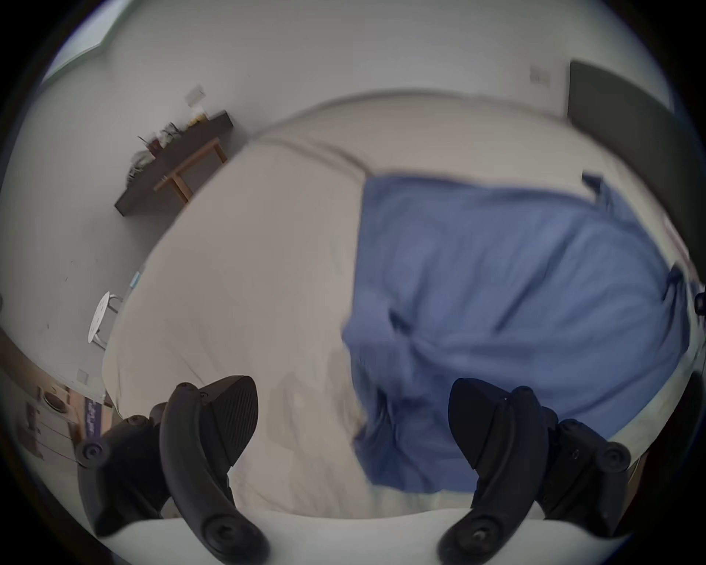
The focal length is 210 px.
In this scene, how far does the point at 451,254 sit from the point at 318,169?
32.3 centimetres

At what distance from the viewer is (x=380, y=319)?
18.3 centimetres

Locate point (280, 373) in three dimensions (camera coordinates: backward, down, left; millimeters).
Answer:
(-176, 84, 68)

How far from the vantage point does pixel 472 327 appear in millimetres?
158

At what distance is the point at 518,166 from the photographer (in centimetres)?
27.6

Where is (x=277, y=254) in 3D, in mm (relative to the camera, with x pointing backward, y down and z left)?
(-265, -38, 101)

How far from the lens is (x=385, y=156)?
1.176 ft

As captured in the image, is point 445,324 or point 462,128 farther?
point 462,128

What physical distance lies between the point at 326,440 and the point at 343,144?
0.559 metres

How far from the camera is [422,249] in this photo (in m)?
0.214

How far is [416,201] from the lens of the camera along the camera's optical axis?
0.257m

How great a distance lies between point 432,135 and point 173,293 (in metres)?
0.642

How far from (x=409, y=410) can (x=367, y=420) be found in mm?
33

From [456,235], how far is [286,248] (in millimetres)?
212

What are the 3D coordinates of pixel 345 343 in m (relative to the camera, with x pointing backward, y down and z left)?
(-0.180, 0.053, 0.007)

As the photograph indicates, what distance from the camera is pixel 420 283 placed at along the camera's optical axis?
193 mm

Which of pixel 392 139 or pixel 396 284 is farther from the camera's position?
pixel 392 139

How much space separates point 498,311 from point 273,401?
8.57 inches

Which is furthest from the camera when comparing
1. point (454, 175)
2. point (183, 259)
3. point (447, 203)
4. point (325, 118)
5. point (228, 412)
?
point (325, 118)

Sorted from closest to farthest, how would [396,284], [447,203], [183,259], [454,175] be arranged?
[396,284] → [447,203] → [454,175] → [183,259]

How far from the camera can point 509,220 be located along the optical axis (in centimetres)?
20.7

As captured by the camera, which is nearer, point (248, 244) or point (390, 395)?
point (390, 395)

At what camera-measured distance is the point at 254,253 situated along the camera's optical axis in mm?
280
